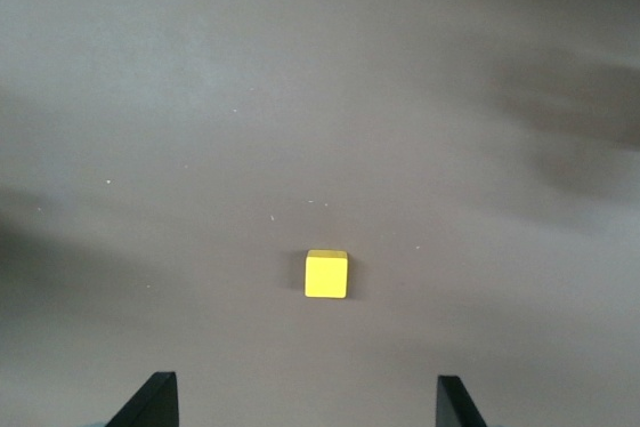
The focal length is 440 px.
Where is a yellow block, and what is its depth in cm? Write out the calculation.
Pixel: (326, 266)
Edges: (326, 250), (326, 297)
Span in the image = 297 - 250 = 47 px
True span ≈ 5.7 cm
Distance = focal length * true span / span in the image = 440 * 5.7 / 47 = 53.4 cm
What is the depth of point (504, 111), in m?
0.55
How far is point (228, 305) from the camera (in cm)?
59.2
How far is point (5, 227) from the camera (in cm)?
58.4
